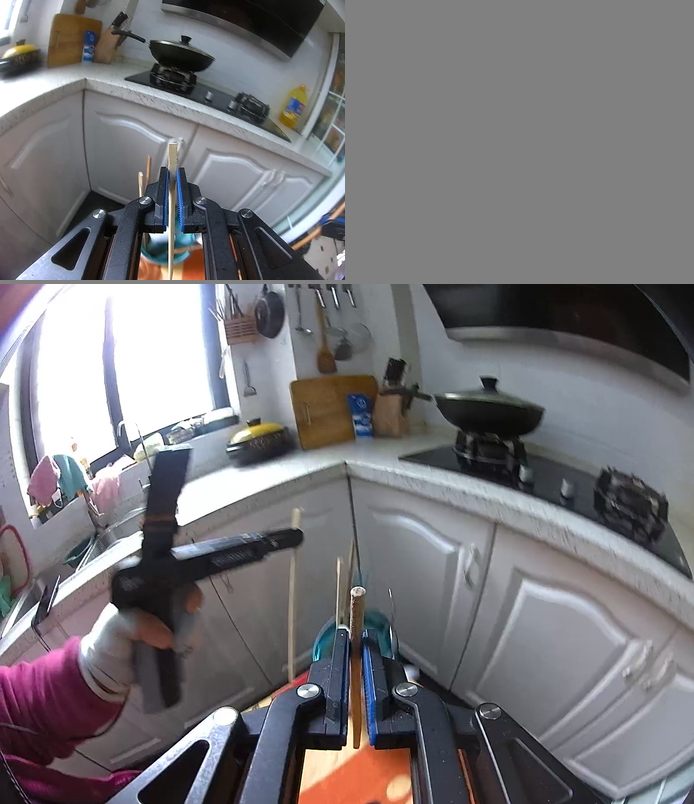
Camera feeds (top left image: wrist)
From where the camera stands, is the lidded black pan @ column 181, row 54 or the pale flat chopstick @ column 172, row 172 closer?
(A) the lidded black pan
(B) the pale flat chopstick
B
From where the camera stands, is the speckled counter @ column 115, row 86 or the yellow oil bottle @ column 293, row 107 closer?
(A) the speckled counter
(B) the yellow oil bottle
A
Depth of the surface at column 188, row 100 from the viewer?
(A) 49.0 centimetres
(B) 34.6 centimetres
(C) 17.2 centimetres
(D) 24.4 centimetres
A
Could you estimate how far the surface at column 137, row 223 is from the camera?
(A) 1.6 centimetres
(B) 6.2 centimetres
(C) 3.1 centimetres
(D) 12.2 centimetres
B
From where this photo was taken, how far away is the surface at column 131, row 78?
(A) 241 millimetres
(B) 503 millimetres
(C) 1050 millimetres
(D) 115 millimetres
B
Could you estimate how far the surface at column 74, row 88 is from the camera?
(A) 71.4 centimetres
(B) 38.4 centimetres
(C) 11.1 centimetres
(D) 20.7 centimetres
B
